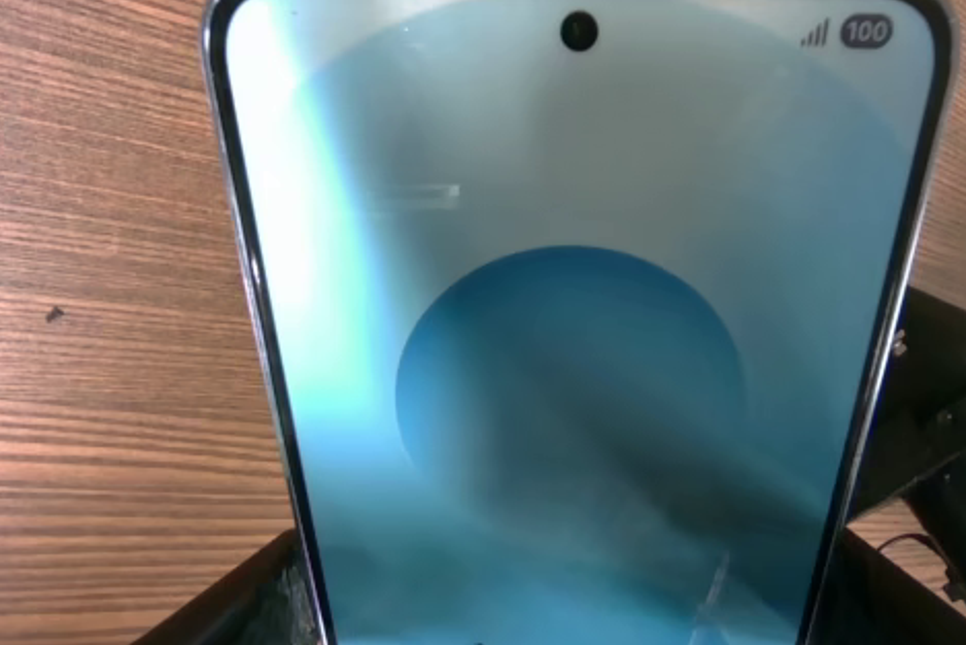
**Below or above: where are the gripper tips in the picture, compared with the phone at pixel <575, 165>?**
Below.

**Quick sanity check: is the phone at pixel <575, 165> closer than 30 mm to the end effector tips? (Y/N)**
N.

